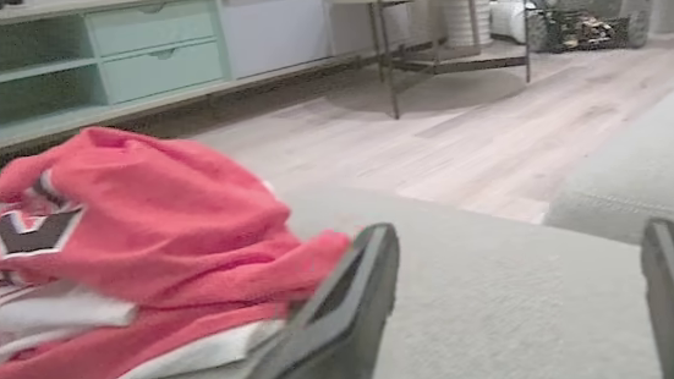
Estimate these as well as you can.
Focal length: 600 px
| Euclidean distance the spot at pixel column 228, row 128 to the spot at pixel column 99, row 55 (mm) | 498 |
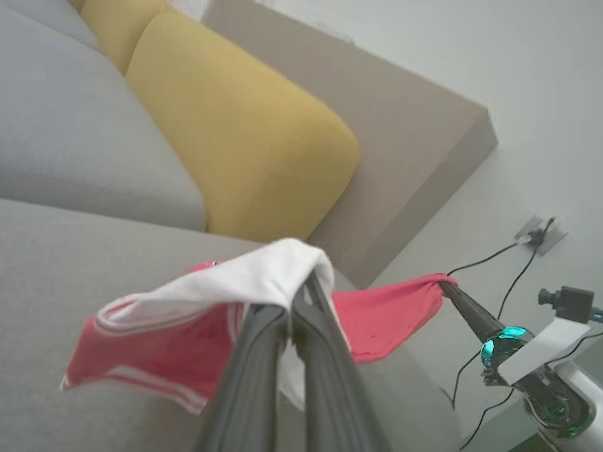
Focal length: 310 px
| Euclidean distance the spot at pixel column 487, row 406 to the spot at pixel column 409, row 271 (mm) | 437 |
